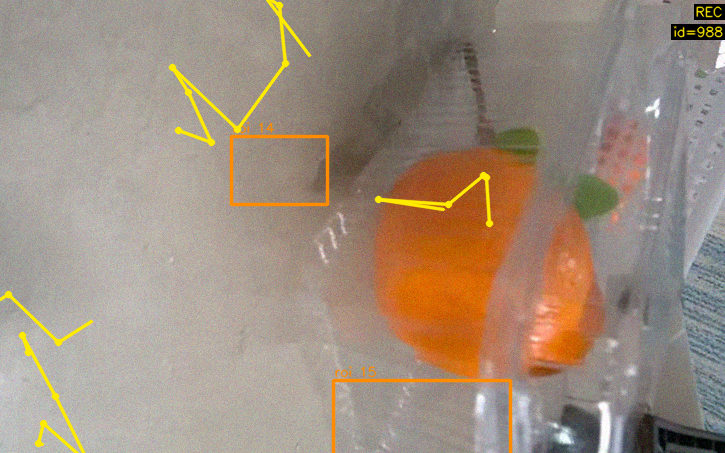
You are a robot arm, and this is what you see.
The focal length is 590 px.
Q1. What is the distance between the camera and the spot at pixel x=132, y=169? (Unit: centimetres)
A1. 12

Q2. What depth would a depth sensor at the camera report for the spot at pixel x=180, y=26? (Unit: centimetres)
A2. 12

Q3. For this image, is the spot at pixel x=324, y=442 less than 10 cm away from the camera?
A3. no

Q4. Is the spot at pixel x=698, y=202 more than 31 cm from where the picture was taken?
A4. yes

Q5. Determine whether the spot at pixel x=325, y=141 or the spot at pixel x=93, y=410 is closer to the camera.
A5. spot at pixel x=93, y=410

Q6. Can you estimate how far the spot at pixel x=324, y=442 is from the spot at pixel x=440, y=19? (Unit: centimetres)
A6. 17

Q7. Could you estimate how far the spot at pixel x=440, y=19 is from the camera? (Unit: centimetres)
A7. 20

